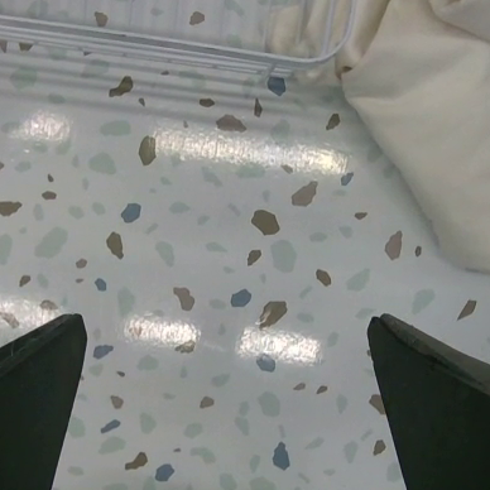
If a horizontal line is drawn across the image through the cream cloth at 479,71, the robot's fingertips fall below it.
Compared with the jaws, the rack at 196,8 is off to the left.
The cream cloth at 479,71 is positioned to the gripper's right.
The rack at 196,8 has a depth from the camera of 34.4 cm.
